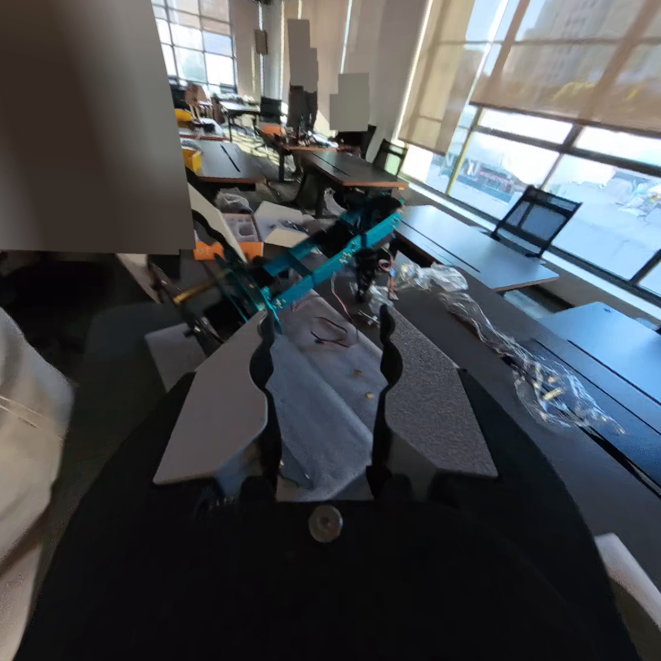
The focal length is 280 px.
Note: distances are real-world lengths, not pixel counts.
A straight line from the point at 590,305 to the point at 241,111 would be 585.5 cm long.
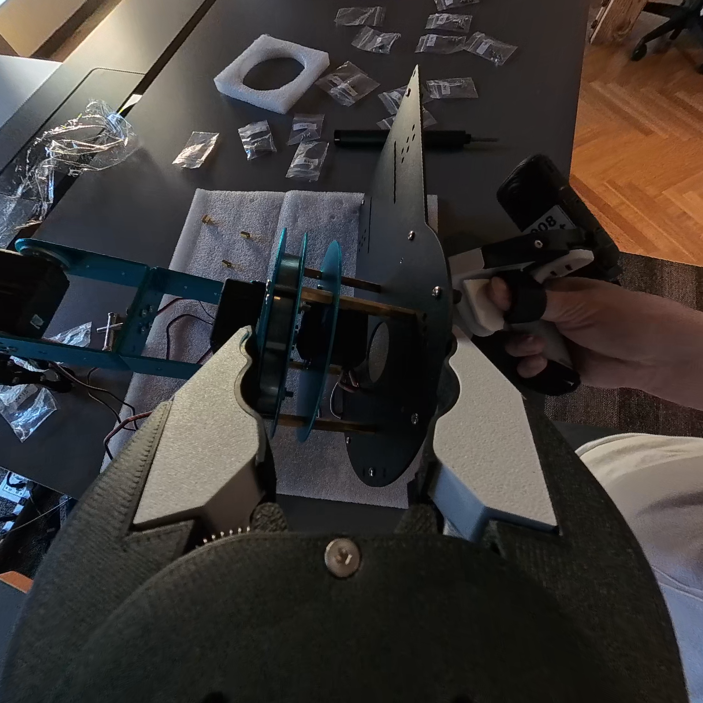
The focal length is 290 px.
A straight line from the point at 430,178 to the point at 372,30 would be 30.2 cm long.
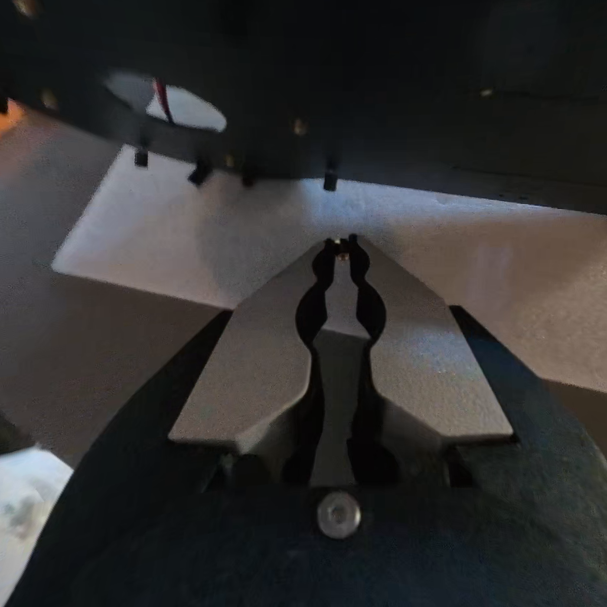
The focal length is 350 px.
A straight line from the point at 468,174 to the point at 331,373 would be 10.2 cm long.
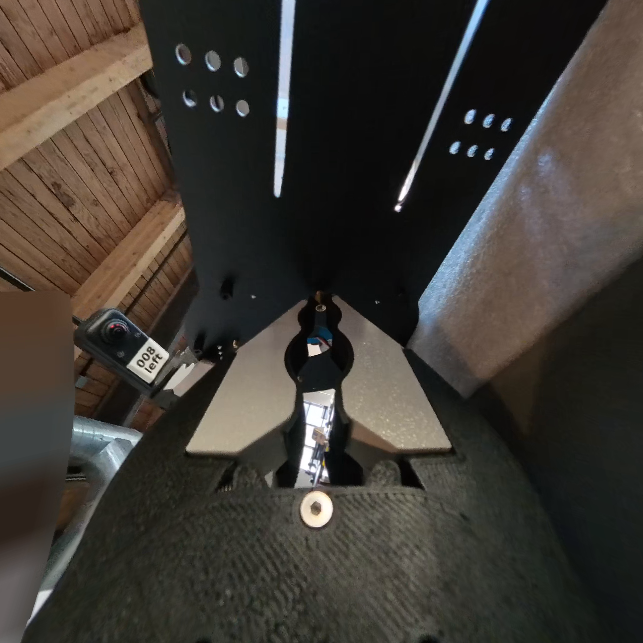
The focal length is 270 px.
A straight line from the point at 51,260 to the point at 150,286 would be 112.8 cm long.
